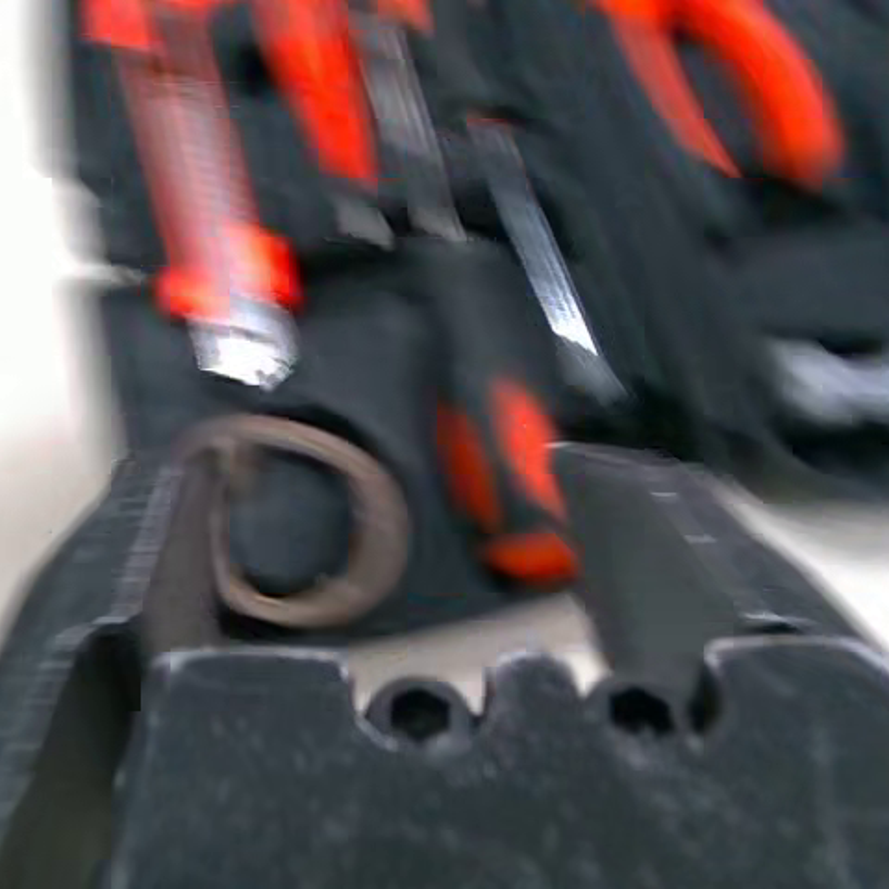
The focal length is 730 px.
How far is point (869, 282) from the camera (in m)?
0.18
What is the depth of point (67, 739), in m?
0.06
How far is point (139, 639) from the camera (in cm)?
6.6
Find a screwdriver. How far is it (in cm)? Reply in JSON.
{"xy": [499, 434], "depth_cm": 17.5}
